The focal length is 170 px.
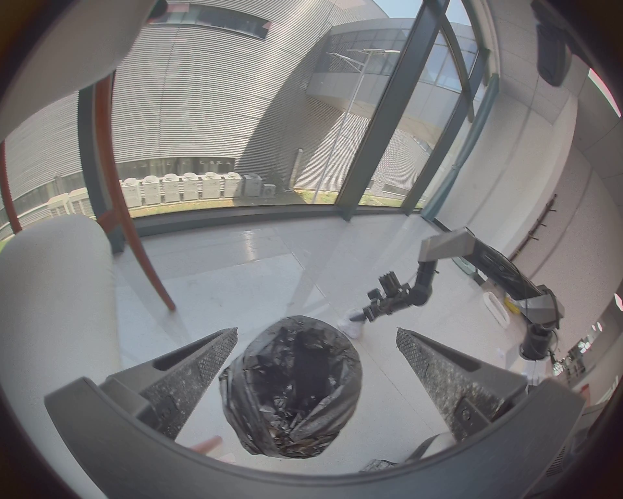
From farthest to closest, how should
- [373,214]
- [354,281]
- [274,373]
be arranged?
1. [373,214]
2. [354,281]
3. [274,373]

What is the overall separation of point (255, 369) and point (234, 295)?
1.243ft

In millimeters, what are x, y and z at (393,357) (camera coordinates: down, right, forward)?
(448, 344, 596)

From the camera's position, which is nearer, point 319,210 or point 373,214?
point 319,210

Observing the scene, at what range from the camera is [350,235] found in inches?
47.11

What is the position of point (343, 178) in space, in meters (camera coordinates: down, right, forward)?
(-0.547, 0.251, 1.235)

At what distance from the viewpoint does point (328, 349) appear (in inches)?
12.66

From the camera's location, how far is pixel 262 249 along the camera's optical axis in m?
0.792

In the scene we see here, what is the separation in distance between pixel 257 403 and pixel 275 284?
0.487 meters

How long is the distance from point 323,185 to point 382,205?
1.029 m

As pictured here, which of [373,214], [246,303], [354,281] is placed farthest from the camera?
[373,214]

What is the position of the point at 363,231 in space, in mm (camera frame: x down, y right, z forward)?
(-148, 420, 1324)

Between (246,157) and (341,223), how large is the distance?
2.675 feet

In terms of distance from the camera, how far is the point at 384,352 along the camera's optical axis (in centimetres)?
60.2

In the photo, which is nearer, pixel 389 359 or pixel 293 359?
pixel 293 359

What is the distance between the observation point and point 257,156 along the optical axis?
2.501ft

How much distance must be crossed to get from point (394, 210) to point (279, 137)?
1.786 m

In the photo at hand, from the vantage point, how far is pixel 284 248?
85.1 centimetres

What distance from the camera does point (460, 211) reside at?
7.706ft

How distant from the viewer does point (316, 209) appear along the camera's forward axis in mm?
1198

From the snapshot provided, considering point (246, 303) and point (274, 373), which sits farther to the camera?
point (246, 303)

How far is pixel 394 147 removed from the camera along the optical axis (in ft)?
4.247

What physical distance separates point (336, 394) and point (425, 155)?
2401mm
